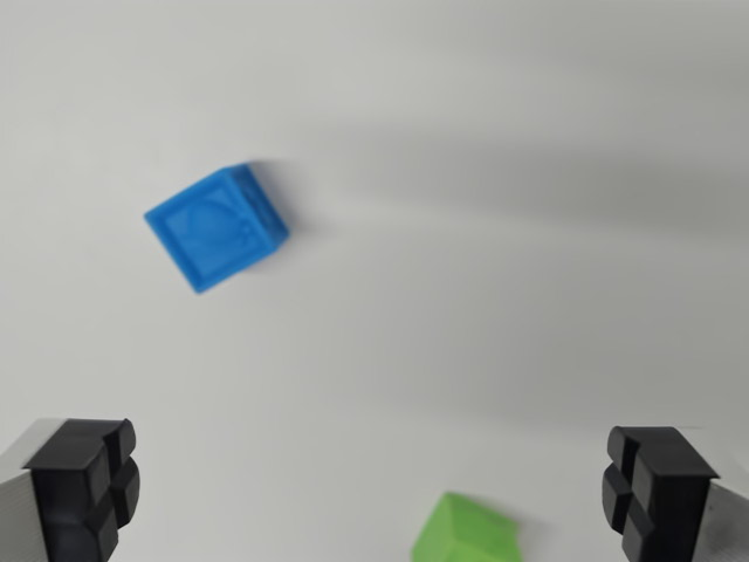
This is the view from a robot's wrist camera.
Width-wise, the blue cube located at (219, 226) comes in at 69mm.
Measured from the camera, the blue cube located at (219, 226) is 339mm away.
Between the blue cube located at (219, 226) and the green cube located at (467, 533), the distance is 251mm.
